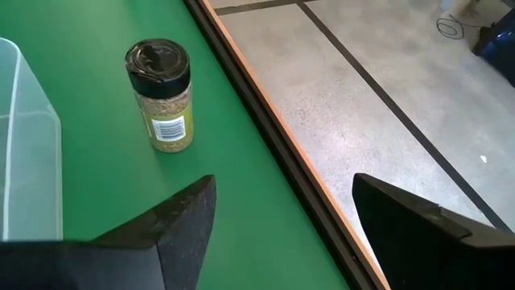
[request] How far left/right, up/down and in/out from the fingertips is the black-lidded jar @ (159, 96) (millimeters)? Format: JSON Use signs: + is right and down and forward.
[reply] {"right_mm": -82, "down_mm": -22, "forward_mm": 95}
